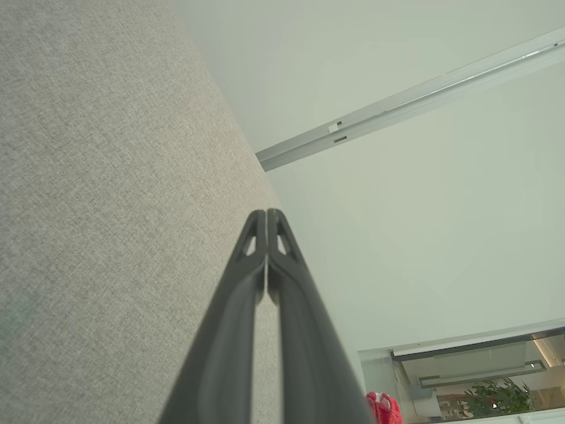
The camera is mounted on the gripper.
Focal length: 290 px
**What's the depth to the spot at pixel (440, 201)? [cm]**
It's roughly 82.4 centimetres from the lens.

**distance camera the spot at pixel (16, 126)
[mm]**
Roughly 131 millimetres.

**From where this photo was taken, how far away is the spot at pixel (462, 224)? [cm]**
That's 85.4 centimetres.

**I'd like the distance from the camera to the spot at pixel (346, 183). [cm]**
It's roughly 83.6 centimetres from the lens.

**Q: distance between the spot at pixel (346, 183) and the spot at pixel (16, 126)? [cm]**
That's roughly 77.6 centimetres.

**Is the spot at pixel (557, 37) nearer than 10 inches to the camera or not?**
no

